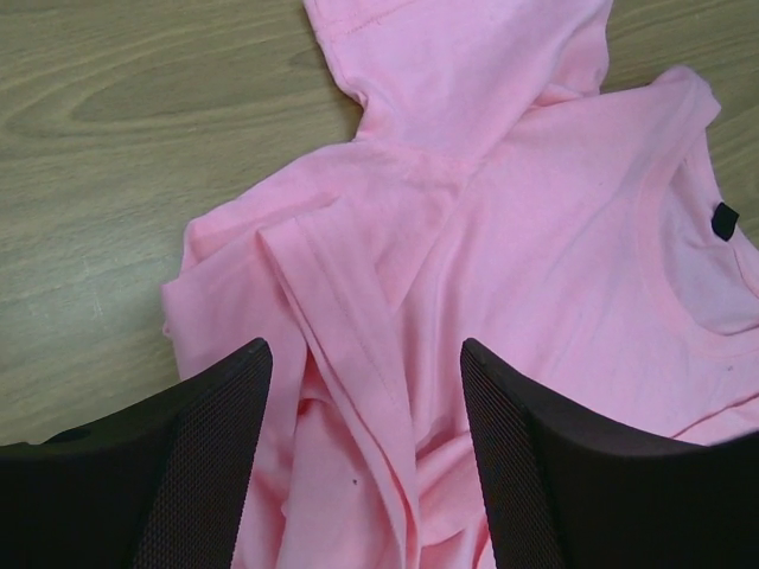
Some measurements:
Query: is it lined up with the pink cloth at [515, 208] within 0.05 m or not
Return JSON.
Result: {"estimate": false}
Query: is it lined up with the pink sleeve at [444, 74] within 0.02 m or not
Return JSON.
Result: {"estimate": false}
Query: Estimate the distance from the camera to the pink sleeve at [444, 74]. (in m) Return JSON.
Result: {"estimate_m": 0.235}
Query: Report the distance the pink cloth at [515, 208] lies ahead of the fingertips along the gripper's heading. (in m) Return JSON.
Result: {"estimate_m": 0.115}
